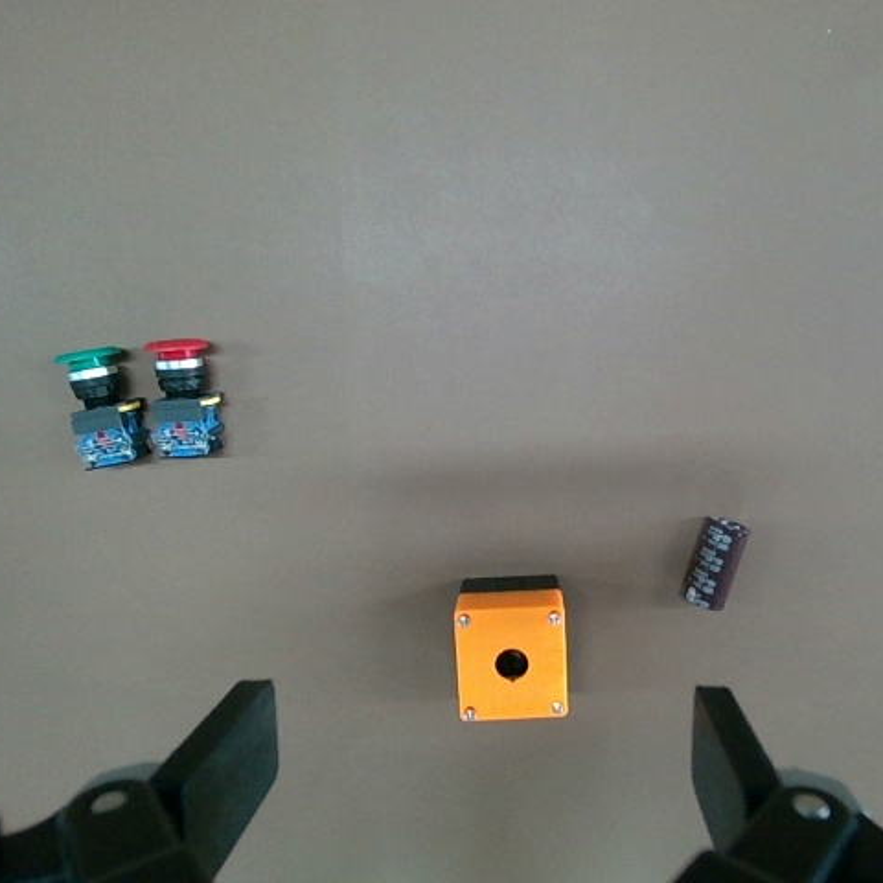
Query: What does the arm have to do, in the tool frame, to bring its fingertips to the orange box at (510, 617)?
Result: Left by 0.4 centimetres, then down by 8.7 centimetres, then forward by 29.2 centimetres.
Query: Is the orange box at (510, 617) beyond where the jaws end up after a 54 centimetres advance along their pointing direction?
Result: Nope.
